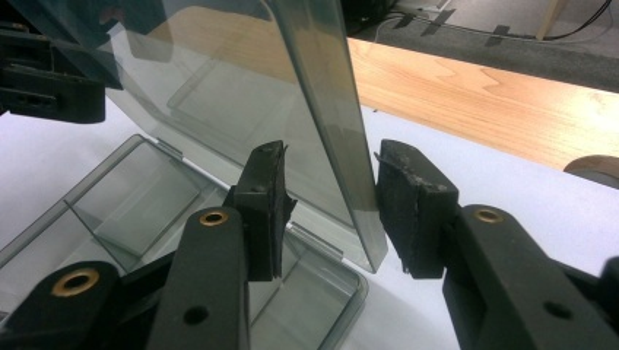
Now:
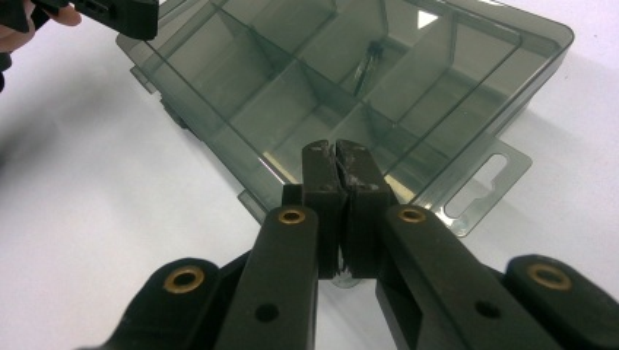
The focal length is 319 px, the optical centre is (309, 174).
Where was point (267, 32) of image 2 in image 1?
[120, 231]
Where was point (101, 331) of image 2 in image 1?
out of view
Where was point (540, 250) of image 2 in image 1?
out of view
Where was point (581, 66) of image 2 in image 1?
hidden
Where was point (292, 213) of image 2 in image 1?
on the gripper
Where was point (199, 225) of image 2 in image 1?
out of view
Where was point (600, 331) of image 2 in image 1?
on the gripper
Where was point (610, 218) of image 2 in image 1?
out of view
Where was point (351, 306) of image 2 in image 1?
out of view
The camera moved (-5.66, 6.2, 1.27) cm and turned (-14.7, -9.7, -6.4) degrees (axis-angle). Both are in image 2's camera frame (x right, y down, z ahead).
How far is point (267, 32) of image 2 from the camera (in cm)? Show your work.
Same point in image 1: (120, 231)
Lens distortion: small
Corrected for the turn = (120, 231) rotated by (14.7, 9.7, 6.4) degrees = (187, 130)
Shift in y = 130 − 32 = 98 px
Pixels from centre = 130 − 174 = -44 px
Depth = (focal length × move down − pixels from centre × move ahead) / shift = (319 × 6.2 − (-44) × 1.27) / 98 = (1977.8 − (-55.88)) / 98 = 2033.68 / 98 = 20.8 cm
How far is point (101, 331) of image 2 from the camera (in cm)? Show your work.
Same point in image 1: out of view, so can't triangulate
Depth by eye ≈ 19.1 cm
